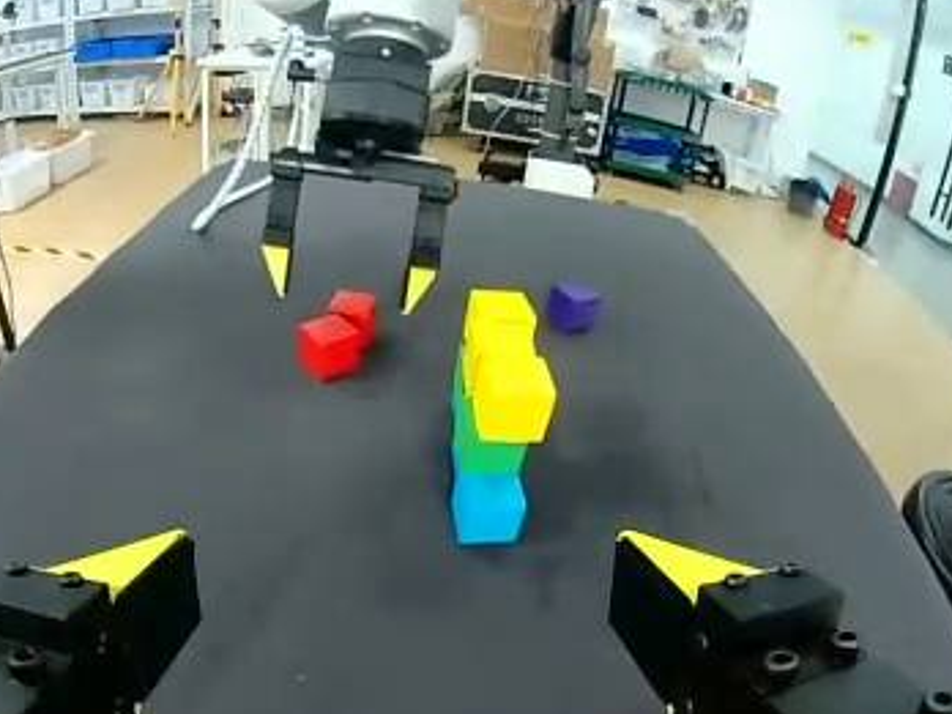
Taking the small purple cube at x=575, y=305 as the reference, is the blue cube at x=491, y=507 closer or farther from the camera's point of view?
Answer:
closer
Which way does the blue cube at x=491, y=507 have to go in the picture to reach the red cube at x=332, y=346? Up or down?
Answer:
up
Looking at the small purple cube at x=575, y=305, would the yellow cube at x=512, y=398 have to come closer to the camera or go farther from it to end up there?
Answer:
farther
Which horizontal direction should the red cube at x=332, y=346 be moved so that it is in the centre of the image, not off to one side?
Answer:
right
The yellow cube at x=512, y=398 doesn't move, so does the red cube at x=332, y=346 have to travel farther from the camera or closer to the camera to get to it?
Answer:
closer
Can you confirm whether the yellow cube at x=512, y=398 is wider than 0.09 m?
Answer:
Nope
